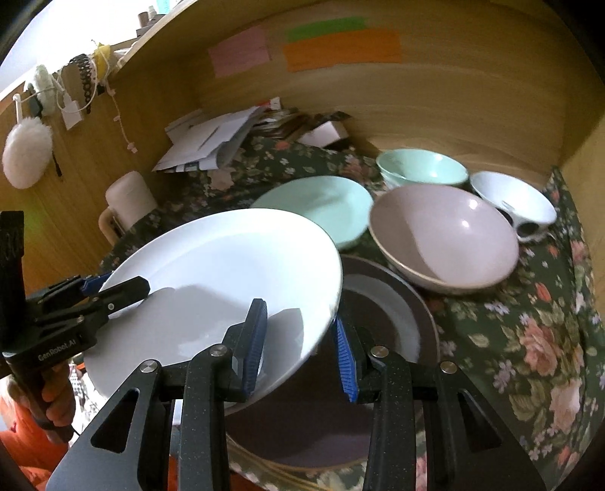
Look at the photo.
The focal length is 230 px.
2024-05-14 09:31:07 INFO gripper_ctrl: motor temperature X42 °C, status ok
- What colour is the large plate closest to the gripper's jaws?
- White
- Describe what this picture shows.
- Black grippers are at a white plate above a table with a dark floral cloth, with several bowls and plates, a mug and a pile of papers in front of a wooden panel.
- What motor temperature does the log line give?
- X42 °C
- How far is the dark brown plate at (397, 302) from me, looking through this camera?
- Approximately 18.4 cm.
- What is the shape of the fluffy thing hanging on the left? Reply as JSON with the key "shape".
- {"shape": "round"}
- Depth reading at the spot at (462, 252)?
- 20.9 cm or so.
